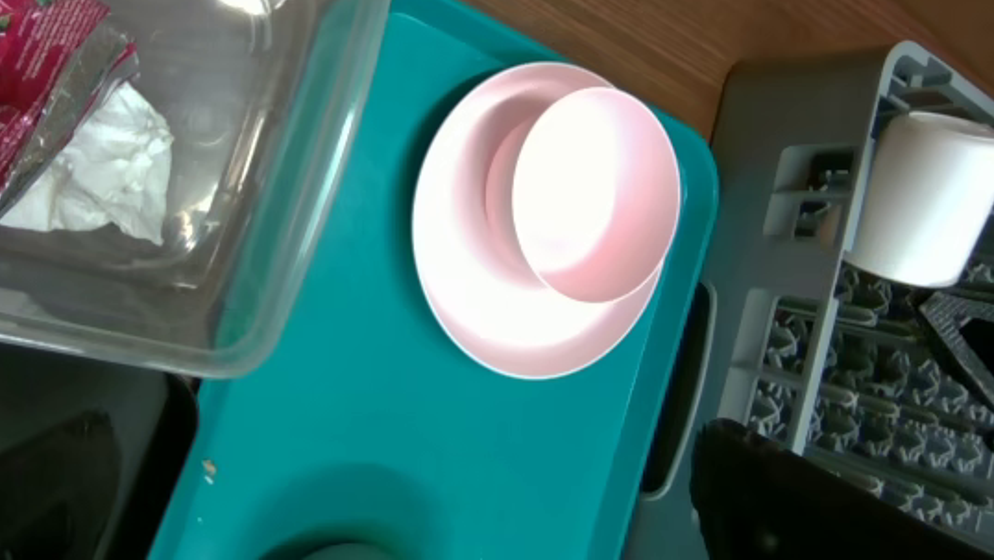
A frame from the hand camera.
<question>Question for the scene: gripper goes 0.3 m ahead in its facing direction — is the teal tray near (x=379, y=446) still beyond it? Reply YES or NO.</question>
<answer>NO</answer>
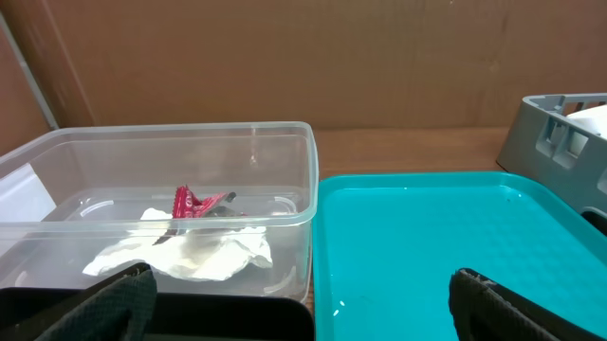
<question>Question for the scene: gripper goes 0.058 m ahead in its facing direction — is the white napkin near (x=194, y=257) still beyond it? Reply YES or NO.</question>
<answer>YES</answer>
